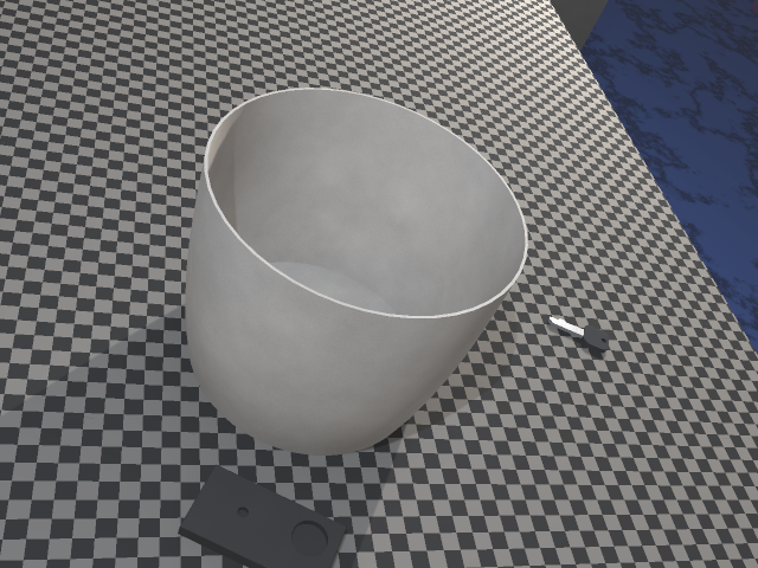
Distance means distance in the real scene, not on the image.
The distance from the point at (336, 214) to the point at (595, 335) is 201 millimeters.
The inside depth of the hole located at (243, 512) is 3 millimeters.
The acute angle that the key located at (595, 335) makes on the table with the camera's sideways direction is 15 degrees.
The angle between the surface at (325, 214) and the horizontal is 84 degrees.
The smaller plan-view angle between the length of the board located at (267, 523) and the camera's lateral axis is 18 degrees.
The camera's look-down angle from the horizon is 43 degrees.
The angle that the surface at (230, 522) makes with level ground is 0 degrees.
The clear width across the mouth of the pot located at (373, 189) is 156 millimeters.
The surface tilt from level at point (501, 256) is 89 degrees.
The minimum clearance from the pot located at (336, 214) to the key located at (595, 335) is 108 millimeters.
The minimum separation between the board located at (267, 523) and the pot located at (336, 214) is 25 millimeters.
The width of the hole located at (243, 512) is 5 millimeters.
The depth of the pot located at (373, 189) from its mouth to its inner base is 123 millimeters.
